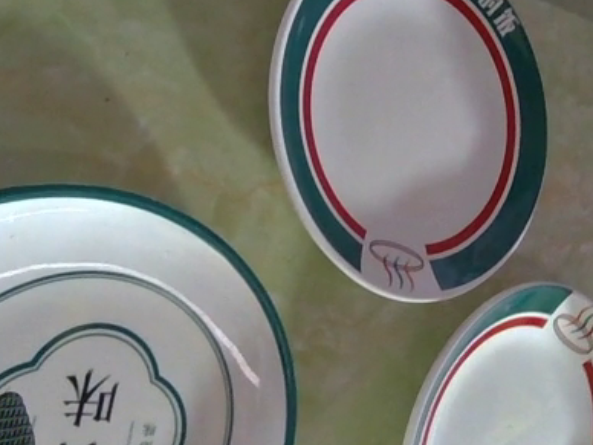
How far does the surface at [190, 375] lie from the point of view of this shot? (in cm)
24.2 cm or so.

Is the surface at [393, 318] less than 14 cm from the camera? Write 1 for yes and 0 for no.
0

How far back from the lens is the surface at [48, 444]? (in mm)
Approximately 215 mm.

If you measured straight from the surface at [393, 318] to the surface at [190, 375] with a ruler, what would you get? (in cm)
About 11.1 cm.

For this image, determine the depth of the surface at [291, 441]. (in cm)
Roughly 25.0 cm.

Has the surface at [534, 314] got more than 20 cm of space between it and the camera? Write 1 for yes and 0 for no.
1

